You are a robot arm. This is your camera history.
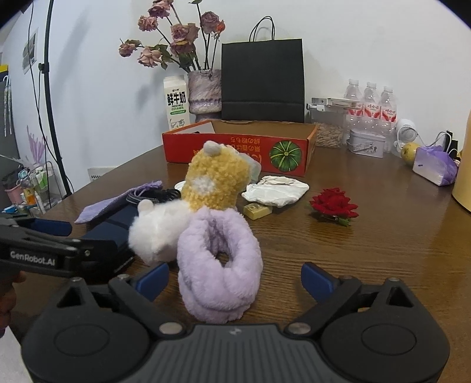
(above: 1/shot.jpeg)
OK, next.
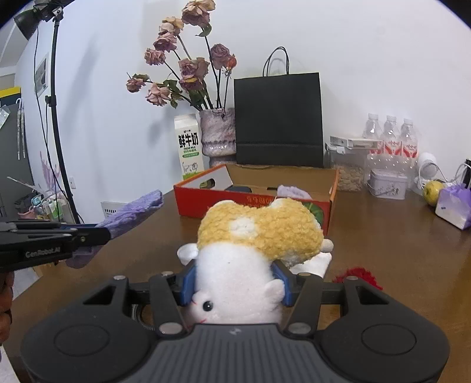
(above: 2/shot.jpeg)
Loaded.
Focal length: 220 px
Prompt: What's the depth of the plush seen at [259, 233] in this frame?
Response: roughly 138 millimetres

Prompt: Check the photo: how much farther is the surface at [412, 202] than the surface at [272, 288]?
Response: roughly 344 millimetres

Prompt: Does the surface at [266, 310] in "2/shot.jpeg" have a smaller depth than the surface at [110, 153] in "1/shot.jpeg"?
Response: yes

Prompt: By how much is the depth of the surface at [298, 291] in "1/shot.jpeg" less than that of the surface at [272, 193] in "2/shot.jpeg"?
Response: 391 millimetres

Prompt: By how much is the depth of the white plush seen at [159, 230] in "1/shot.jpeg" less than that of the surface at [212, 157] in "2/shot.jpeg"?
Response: 495 millimetres

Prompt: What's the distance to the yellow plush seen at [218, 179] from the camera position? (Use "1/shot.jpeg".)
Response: roughly 186 millimetres

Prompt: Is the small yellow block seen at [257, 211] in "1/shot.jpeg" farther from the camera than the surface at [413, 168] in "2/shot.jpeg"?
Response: no

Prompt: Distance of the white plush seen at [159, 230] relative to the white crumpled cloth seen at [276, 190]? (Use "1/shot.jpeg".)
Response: roughly 179 millimetres

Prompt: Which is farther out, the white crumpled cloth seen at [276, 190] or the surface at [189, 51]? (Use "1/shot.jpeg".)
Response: the surface at [189, 51]

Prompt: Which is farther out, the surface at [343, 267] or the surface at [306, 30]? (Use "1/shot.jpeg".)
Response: the surface at [306, 30]

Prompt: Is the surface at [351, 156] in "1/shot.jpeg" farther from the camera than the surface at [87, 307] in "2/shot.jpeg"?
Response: yes

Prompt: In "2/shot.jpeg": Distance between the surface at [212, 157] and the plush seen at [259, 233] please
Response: roughly 563 millimetres

